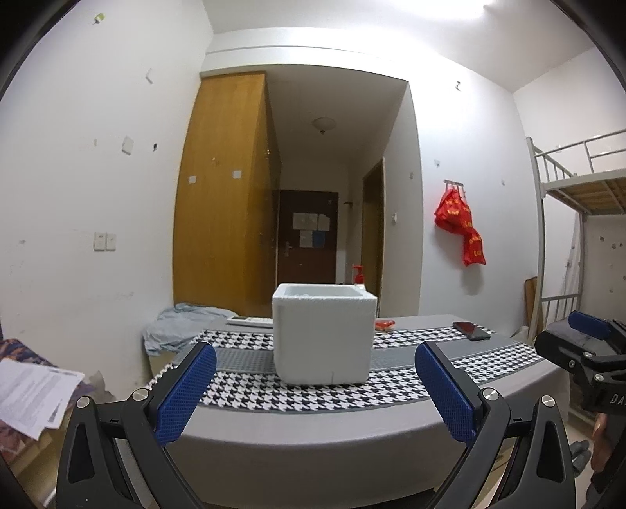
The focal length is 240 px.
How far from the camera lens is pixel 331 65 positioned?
4.842 ft

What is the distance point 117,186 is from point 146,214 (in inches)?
13.49

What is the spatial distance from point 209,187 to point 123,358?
51.21 inches

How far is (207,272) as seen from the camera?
1642 millimetres

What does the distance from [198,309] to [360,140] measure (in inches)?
116.13

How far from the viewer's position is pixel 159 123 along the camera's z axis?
1.109 metres

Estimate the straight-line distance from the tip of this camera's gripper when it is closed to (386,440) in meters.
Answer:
0.249

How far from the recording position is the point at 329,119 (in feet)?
8.033

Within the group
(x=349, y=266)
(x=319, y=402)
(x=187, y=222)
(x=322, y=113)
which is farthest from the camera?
(x=349, y=266)

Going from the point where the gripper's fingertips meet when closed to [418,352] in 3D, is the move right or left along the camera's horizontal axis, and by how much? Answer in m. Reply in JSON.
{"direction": "right", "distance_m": 0.051}

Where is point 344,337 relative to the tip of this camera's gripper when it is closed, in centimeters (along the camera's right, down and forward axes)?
(5.1, 7.3, 26.3)

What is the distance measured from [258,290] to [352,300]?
1977mm

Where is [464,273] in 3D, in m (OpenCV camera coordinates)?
(1.203, 0.009, 1.676)

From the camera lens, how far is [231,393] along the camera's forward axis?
35.5 cm

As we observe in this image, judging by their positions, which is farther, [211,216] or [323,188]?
[323,188]

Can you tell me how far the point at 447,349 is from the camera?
54.4cm

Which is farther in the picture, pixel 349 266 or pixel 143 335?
pixel 349 266

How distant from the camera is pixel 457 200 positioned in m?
1.524

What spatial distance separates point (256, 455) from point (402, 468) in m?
0.212

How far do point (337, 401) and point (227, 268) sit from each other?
4.856 ft

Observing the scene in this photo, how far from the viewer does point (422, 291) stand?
1659mm

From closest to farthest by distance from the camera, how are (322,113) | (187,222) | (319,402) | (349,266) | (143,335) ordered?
(319,402), (143,335), (187,222), (322,113), (349,266)

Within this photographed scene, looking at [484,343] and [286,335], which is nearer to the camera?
[286,335]

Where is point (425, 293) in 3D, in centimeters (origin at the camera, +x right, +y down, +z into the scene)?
(82.5, 15.4, 166.2)

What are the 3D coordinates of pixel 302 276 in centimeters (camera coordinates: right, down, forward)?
(-22.1, 6.8, 426.3)

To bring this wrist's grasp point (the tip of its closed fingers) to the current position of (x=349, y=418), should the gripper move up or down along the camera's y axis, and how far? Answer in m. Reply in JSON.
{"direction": "down", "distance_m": 0.177}

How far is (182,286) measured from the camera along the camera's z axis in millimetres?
1635
